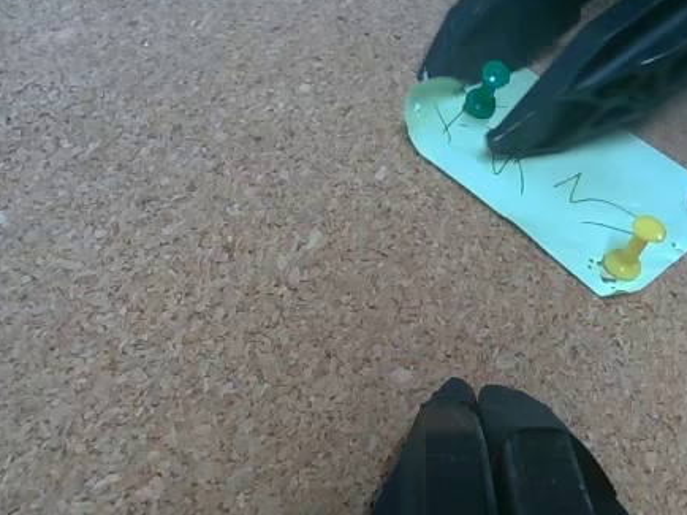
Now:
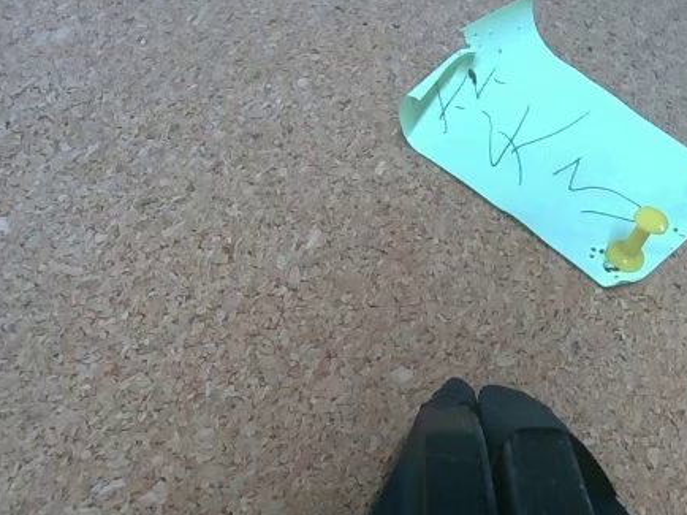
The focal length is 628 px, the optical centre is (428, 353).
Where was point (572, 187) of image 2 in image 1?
[572, 199]
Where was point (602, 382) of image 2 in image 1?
[600, 387]
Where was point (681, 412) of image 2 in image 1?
[678, 418]
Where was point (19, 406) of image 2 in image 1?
[13, 398]
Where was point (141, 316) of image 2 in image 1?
[140, 311]
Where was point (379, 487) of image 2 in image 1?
[377, 486]
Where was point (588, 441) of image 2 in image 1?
[587, 443]
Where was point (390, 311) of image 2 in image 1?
[390, 312]
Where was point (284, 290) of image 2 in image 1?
[284, 290]
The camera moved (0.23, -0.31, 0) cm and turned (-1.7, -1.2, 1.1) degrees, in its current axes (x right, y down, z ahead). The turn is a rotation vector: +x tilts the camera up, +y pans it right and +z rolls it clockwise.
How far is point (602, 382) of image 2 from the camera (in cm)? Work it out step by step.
Same point in image 1: (600, 387)
Lens distortion: small
Corrected for the turn = (600, 387) rotated by (1.7, 1.2, -1.1) degrees = (614, 365)
Disparity in y = 365 - 382 = -17 px
Pixels from centre = 365 - 353 = 12 px
Depth = (focal length * move down - pixels from centre * move ahead) / disparity = (628 * (-0.31) - 12 * 0) / (-17) = (-194.68 - 0) / (-17) = -194.68 / (-17) = 11.5 cm
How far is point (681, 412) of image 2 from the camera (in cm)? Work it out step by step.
Same point in image 1: (678, 418)
Lens distortion: small
Corrected for the turn = (678, 418) rotated by (1.7, 1.2, -1.1) degrees = (694, 395)
Disparity in y = 395 - 412 = -17 px
Pixels from centre = 395 - 353 = 42 px
Depth = (focal length * move down - pixels from centre * move ahead) / disparity = (628 * (-0.31) - 42 * 0) / (-17) = (-194.68 - 0) / (-17) = -194.68 / (-17) = 11.5 cm
